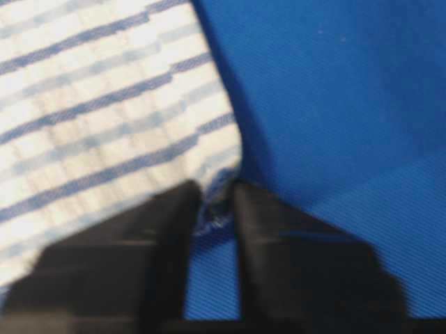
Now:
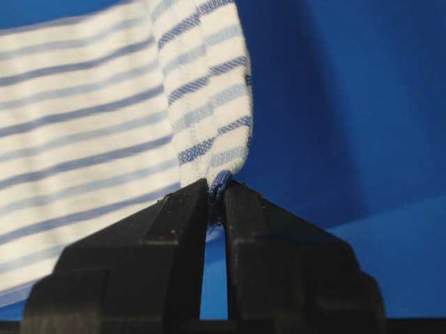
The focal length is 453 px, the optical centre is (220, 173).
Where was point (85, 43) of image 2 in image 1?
out of view
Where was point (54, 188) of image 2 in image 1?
out of view
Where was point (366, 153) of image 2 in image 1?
[274, 127]
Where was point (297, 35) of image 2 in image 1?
out of view
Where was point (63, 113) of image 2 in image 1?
out of view
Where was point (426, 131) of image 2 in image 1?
[354, 86]
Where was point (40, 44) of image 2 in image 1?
out of view
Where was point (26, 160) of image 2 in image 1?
out of view
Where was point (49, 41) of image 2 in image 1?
out of view
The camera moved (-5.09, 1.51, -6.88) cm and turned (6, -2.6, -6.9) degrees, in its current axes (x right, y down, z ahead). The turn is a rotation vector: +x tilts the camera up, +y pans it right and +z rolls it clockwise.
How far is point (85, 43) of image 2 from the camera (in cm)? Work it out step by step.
Match in image 1: out of view, so can't triangulate
Depth by eye ≈ 25.7 cm
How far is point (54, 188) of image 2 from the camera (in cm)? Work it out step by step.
Match in image 1: out of view, so can't triangulate
Depth by eye ≈ 23.6 cm
